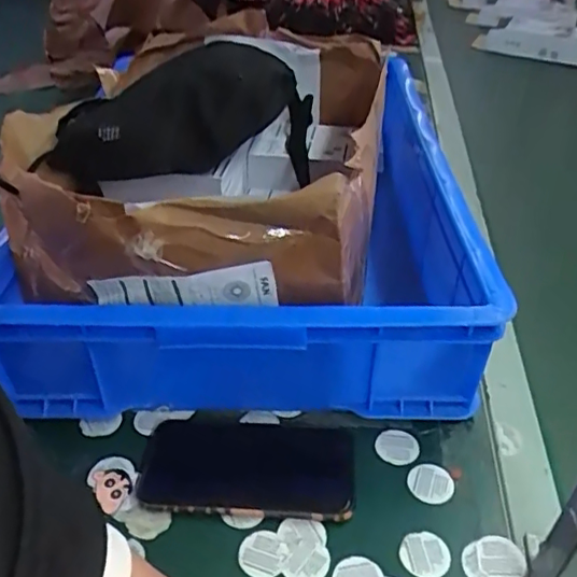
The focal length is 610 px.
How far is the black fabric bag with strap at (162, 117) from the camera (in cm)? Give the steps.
Edges: (58, 124), (311, 116)
Real size parallel to the image plane ≈ 25.9 cm
Size in pixels = √((311 − 58)² + (124 − 116)²) = 253 px
Depth = focal length × real size ÷ size in pixels = 610 × 25.9 ÷ 253 = 62.4 cm
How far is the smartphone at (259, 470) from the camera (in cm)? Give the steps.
Edges: (141, 463), (354, 476)
Real size parallel to the image plane ≈ 16.7 cm
Size in pixels = √((354 − 141)² + (476 − 463)²) = 213 px
Depth = focal length × real size ÷ size in pixels = 610 × 16.7 ÷ 213 = 47.8 cm
